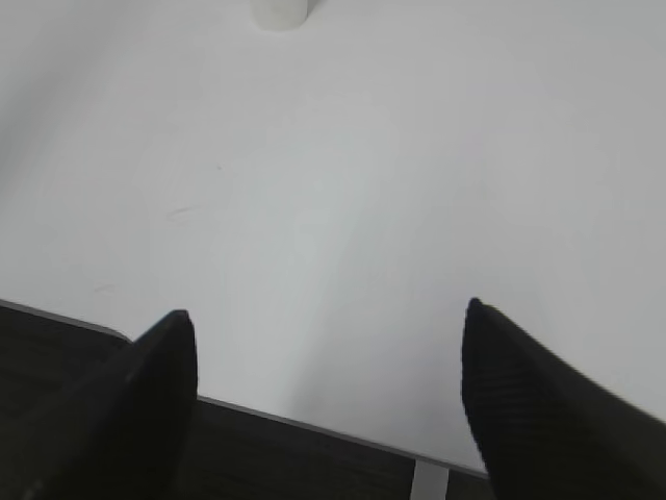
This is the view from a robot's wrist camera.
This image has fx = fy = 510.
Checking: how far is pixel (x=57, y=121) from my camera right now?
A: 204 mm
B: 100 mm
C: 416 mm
C

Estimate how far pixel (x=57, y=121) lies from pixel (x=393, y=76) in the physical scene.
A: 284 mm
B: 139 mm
A

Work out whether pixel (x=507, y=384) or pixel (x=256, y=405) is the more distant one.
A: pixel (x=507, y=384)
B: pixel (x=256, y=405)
B

